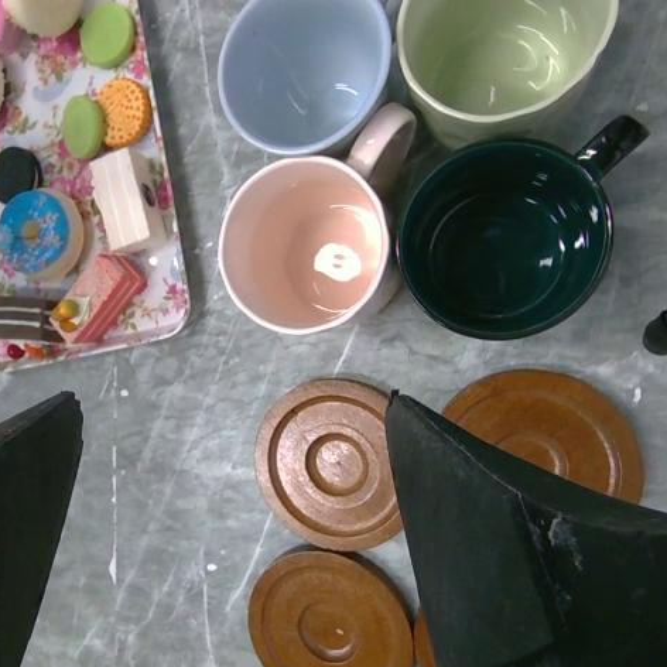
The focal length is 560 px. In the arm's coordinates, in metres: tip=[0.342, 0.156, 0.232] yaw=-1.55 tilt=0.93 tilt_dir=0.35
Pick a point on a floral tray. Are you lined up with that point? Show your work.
Floral tray: at (48, 71)
Where the gripper would land if lowered straight down: (387, 361)
Gap right in the image ≈ -0.258 m
Gap up in the image ≈ 0.223 m
Image right, in the arm's axes = (cos(yaw), sin(yaw)) = (cos(-1.55), sin(-1.55)) = (0.021, -1.000)
Image up, in the arm's axes = (-sin(yaw), cos(yaw)) = (1.000, 0.021)
Move = gap right × image right + gap up × image up = -0.258 × (0.021, -1.000) + 0.223 × (1.000, 0.021) = (0.218, 0.263) m
Goal = tip + move = (0.342, 0.156) + (0.218, 0.263) = (0.560, 0.419) m
Distance to move = √(0.218² + 0.263²) = 0.342 m
Lined up (within 0.02 m)? 0.342 ≥ 0.02, so no
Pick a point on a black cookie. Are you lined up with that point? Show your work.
Black cookie: at (17, 173)
Where the gripper would land if lowered straight down: (387, 361)
Gap right in the image ≈ -0.278 m
Gap up in the image ≈ 0.143 m
Image right, in the arm's axes = (cos(yaw), sin(yaw)) = (cos(-1.55), sin(-1.55)) = (0.021, -1.000)
Image up, in the arm's axes = (-sin(yaw), cos(yaw)) = (1.000, 0.021)
Move = gap right × image right + gap up × image up = -0.278 × (0.021, -1.000) + 0.143 × (1.000, 0.021) = (0.137, 0.281) m
Goal = tip + move = (0.342, 0.156) + (0.137, 0.281) = (0.479, 0.437) m
Distance to move = √(0.137² + 0.281²) = 0.313 m
Lined up (within 0.02 m)? 0.313 ≥ 0.02, so no
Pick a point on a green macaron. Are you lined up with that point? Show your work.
Green macaron: at (108, 28)
Where the gripper would land if lowered straight down: (387, 361)
Gap right in the image ≈ -0.195 m
Gap up in the image ≈ 0.239 m
Image right, in the arm's axes = (cos(yaw), sin(yaw)) = (cos(-1.55), sin(-1.55)) = (0.021, -1.000)
Image up, in the arm's axes = (-sin(yaw), cos(yaw)) = (1.000, 0.021)
Move = gap right × image right + gap up × image up = -0.195 × (0.021, -1.000) + 0.239 × (1.000, 0.021) = (0.235, 0.200) m
Goal = tip + move = (0.342, 0.156) + (0.235, 0.200) = (0.577, 0.356) m
Distance to move = √(0.235² + 0.200²) = 0.309 m
Lined up (within 0.02 m)? 0.309 ≥ 0.02, so no
